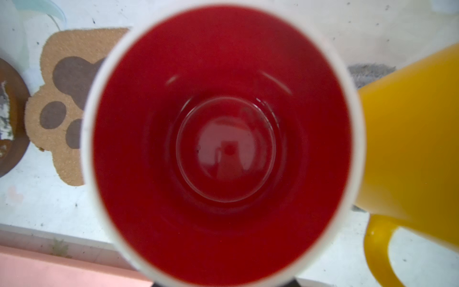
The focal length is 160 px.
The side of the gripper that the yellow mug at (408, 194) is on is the right.
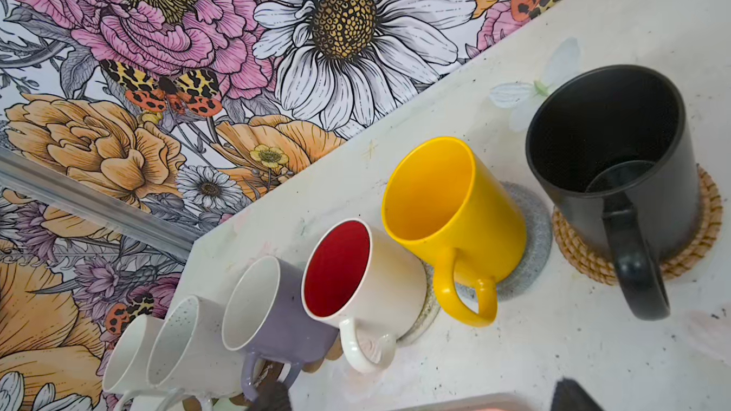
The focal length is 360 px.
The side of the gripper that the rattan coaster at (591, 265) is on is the right.
